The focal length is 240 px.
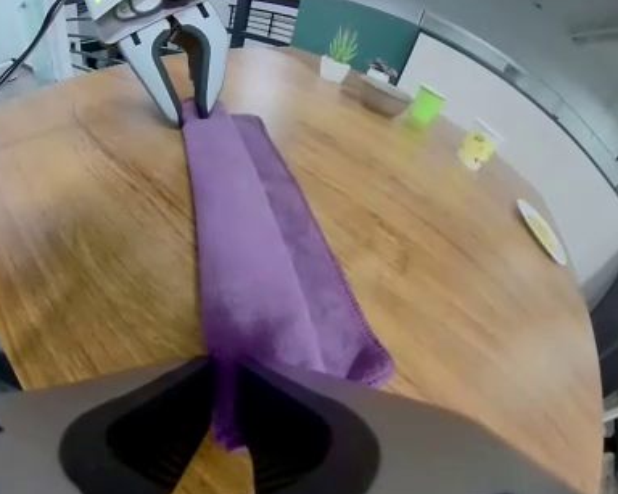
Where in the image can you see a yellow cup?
(473, 145)

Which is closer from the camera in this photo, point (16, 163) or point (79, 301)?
point (79, 301)

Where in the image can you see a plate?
[541, 227]

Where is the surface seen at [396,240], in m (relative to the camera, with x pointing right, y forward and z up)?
(0.077, 0.220, 0.005)

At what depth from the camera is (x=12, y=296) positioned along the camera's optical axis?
6.9 cm

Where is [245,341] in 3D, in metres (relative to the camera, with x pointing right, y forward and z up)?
(-0.032, 0.122, -0.051)

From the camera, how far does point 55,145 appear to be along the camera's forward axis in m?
0.141

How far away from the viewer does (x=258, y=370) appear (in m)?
0.087

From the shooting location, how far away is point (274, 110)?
31.0cm

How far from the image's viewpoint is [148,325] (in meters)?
0.103

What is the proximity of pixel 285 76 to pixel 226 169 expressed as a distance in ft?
1.273

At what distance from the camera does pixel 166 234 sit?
0.138m

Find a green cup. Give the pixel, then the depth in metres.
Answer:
(420, 107), 0.513 metres

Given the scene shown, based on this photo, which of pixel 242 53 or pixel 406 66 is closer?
pixel 242 53

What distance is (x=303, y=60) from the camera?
2.050ft

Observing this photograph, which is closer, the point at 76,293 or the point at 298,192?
the point at 76,293

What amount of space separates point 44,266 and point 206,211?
115mm

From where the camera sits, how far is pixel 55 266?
0.303ft

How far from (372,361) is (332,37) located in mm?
1009

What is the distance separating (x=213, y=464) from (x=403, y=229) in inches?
8.93
